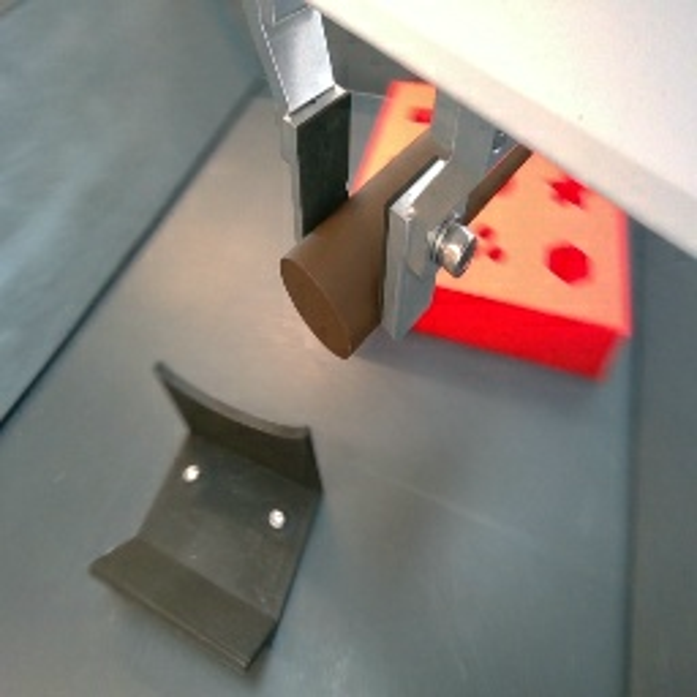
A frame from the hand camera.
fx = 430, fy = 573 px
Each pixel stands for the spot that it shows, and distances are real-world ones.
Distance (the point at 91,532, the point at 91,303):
187 mm
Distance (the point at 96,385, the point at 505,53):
415 mm
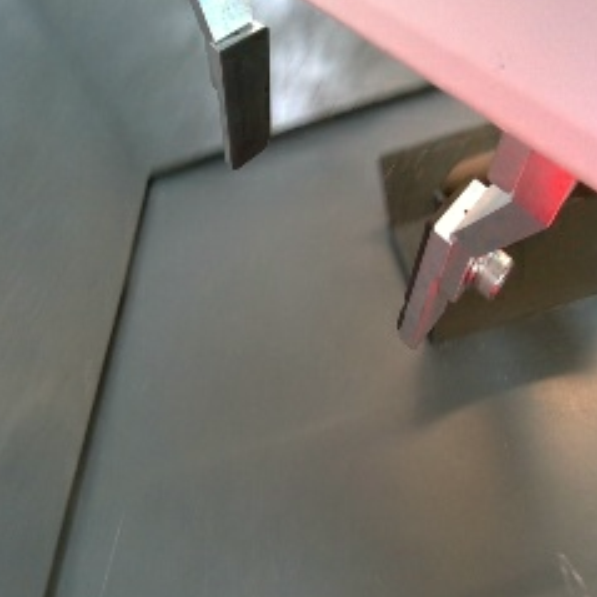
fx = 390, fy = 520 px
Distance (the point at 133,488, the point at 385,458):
137 mm
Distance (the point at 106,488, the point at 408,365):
178 mm
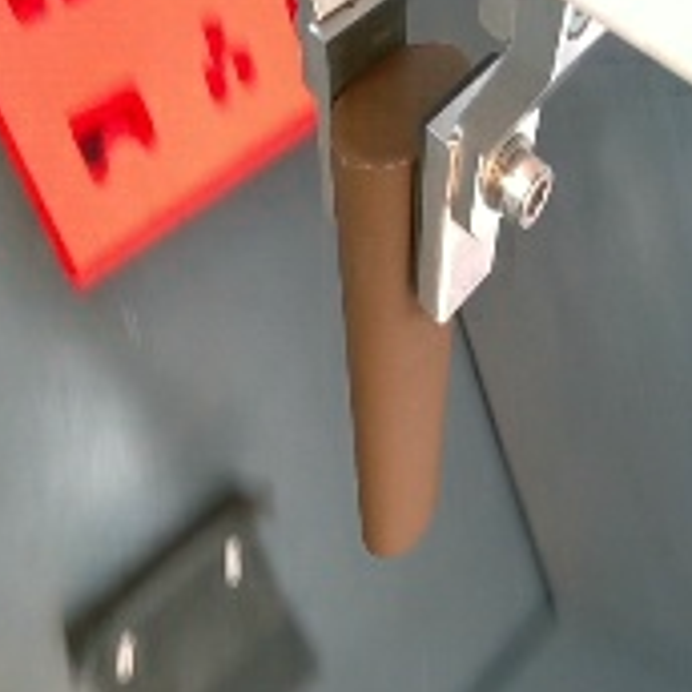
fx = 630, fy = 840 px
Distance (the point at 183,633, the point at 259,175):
234 mm
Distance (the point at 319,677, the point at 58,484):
203 mm
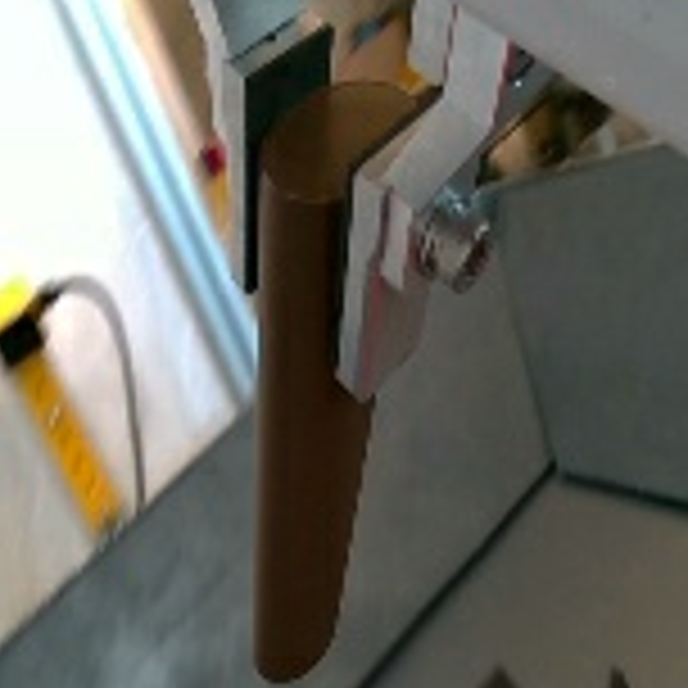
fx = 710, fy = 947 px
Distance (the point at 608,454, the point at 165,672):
371 mm
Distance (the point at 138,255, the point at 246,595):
266 mm
